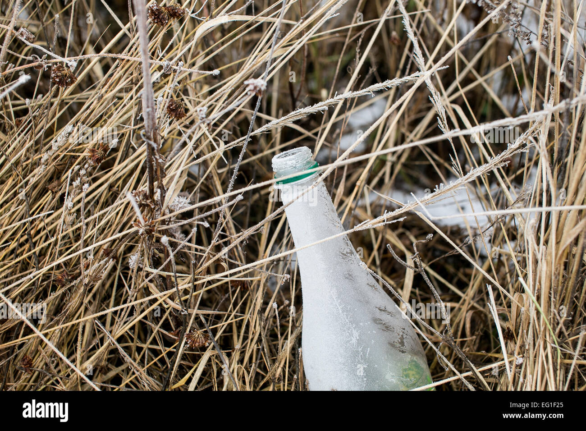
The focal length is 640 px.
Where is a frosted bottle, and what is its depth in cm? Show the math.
Position in the image: (343, 298)
Opposite edges: (283, 153), (381, 389)
Span in pixels = sqrt((381 - 283)**2 + (389 - 153)**2) = 256 px
Physical span ~ 18.1 cm
Depth = focal length * physical span / span in pixels = 640 * 18.1 / 256 = 45.2 cm
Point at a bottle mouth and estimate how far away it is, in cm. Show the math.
Position in the image: (293, 164)
Opposite edges: (273, 170), (312, 159)
Span in pixels = sqrt((312 - 273)**2 + (170 - 159)**2) = 41 px
Physical span ~ 2.6 cm
Depth = focal length * physical span / span in pixels = 640 * 2.6 / 41 = 40.6 cm
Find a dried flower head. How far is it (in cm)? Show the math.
Position in the image: (164, 13)
Opposite edges: (148, 15), (185, 11)
Span in pixels = sqrt((185 - 148)**2 + (15 - 11)**2) = 37 px
Physical span ~ 2.6 cm
Depth = focal length * physical span / span in pixels = 640 * 2.6 / 37 = 45.0 cm
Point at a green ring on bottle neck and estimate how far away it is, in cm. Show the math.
Position in the image: (299, 176)
Opposite edges: (277, 183), (318, 165)
Span in pixels = sqrt((318 - 277)**2 + (183 - 165)**2) = 45 px
Physical span ~ 2.9 cm
Depth = focal length * physical span / span in pixels = 640 * 2.9 / 45 = 41.2 cm
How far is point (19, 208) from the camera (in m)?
0.497
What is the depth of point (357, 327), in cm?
45.3
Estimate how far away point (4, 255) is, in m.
0.503
